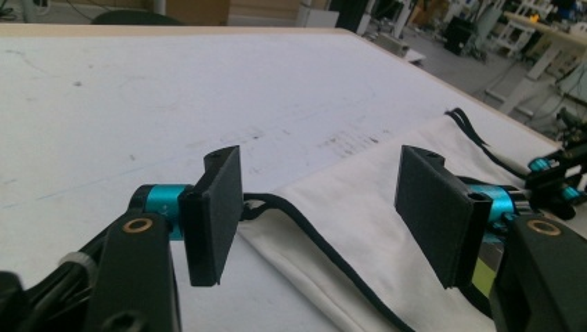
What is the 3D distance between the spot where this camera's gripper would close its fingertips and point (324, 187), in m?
0.117

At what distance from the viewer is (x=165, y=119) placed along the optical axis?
23.9 cm

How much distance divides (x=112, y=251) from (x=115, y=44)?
324mm

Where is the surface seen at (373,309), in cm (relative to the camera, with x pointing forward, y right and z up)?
(16.4, 4.3, -7.8)

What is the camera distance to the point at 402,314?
16.5cm

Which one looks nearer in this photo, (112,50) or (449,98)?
(112,50)

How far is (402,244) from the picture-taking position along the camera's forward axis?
205mm

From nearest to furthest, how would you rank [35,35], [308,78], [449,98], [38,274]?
[38,274], [35,35], [308,78], [449,98]

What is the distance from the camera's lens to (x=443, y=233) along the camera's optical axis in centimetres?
8.1

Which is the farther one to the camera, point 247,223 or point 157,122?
point 157,122

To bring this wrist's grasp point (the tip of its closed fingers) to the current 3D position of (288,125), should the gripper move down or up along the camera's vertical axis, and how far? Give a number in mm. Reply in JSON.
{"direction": "up", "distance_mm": 46}

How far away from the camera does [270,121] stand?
0.280m

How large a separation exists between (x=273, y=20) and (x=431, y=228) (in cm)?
263.8

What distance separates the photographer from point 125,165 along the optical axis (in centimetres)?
19.2

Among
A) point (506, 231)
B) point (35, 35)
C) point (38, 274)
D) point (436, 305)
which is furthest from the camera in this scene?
point (35, 35)

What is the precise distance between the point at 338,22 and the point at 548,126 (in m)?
2.102

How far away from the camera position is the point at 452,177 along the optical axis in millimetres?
85

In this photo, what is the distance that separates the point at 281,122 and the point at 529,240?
23.6cm

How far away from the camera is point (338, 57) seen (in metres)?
0.485

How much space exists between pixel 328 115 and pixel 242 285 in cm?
21.2

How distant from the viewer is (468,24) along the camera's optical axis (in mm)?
3510

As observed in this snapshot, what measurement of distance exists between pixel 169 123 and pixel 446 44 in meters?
4.199

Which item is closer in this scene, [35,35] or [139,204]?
[139,204]

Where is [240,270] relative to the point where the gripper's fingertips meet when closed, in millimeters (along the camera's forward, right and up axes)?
(46, -38, -48)

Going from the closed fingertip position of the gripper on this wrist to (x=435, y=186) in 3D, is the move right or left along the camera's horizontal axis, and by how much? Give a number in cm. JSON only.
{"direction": "right", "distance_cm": 3.1}

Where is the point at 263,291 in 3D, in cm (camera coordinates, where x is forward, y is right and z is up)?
(15.5, -1.5, -6.5)

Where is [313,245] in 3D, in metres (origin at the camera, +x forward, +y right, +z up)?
(0.184, 0.012, -0.049)
